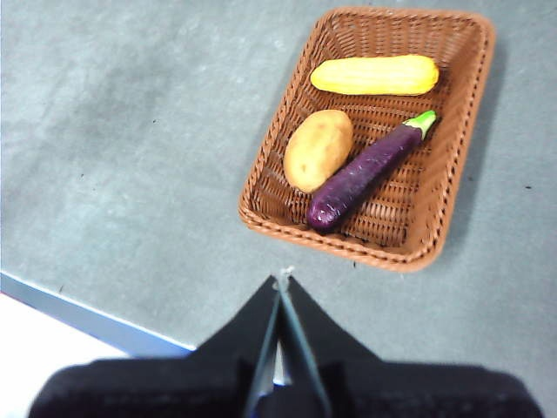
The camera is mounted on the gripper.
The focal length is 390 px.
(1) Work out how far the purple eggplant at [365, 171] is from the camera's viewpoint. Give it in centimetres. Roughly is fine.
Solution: Estimated at 38cm.
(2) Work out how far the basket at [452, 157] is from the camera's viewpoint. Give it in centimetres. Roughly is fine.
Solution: Estimated at 35cm.
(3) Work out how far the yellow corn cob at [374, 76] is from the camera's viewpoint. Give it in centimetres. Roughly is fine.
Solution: Estimated at 42cm.
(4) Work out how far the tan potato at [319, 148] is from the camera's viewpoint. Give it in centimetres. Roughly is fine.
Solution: Estimated at 38cm.
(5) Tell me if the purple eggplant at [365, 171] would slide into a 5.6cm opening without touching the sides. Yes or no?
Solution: yes
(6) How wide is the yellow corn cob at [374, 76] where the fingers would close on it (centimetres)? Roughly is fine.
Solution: Something like 4cm.
